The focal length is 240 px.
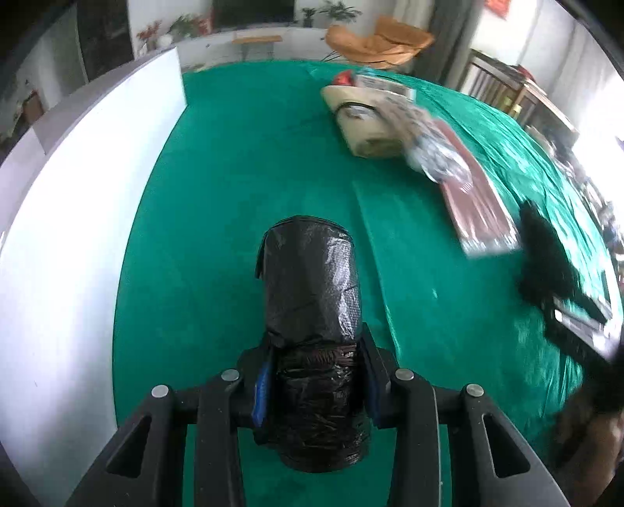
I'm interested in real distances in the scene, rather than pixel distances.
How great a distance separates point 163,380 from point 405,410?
0.132m

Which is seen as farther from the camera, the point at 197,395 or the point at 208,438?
the point at 197,395

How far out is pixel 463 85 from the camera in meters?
1.487

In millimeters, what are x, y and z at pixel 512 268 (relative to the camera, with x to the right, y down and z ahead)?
(191, 1, 174)

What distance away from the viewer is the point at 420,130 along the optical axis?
0.173 m

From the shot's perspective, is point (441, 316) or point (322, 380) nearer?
point (322, 380)

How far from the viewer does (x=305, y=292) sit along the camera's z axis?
3.66 inches

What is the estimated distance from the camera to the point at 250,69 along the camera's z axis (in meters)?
0.339

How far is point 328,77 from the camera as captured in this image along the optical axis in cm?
33.6

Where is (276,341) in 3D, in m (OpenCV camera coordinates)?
(-0.015, 0.030, 0.092)

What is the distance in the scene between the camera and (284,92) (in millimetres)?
284

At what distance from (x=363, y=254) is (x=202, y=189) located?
5.61 inches

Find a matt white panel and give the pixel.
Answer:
(66, 234)

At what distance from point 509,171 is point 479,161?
0.256ft

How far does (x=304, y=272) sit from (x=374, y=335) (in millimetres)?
71

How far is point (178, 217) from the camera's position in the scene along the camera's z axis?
166 mm

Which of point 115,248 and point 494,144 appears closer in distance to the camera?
point 115,248

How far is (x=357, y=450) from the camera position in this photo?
77 mm
